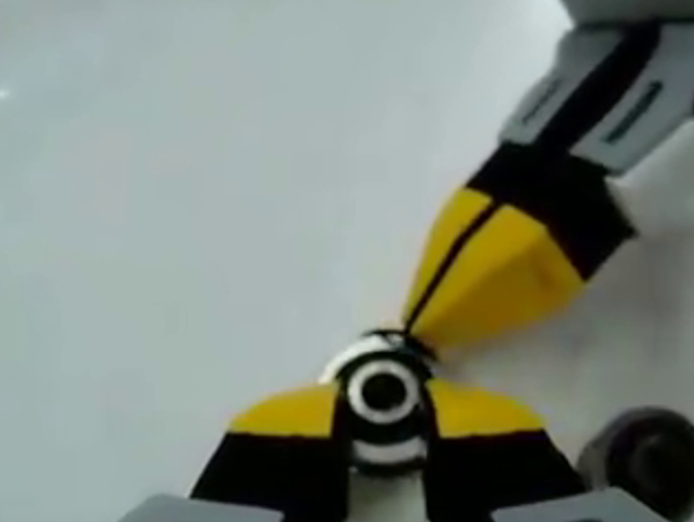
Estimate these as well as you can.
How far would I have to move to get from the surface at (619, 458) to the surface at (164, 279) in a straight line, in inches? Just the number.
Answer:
6.9
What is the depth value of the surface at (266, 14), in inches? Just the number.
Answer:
14.5
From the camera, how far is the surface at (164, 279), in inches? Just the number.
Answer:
7.3
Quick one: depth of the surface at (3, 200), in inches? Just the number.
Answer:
8.9
